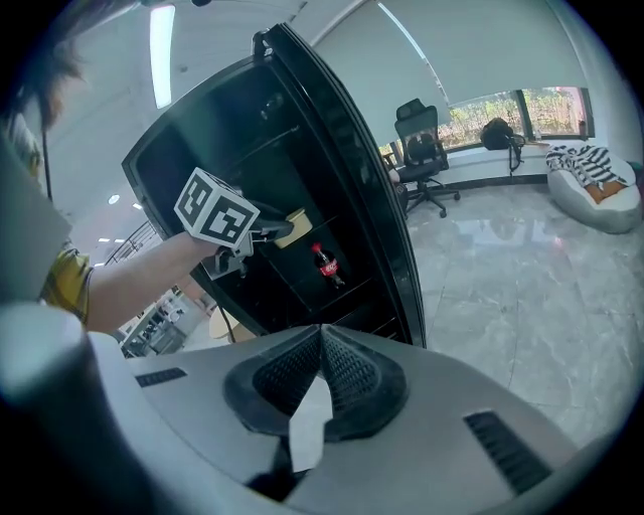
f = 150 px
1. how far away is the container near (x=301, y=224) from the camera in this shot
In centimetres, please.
33.9 centimetres
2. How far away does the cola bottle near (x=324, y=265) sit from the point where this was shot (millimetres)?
419 millimetres
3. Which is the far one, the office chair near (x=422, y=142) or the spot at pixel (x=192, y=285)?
the spot at pixel (x=192, y=285)
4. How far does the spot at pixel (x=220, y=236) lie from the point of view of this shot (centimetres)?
17.4 centimetres
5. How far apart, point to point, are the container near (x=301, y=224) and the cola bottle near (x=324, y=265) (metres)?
0.136 metres
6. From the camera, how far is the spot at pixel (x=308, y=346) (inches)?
3.4 inches
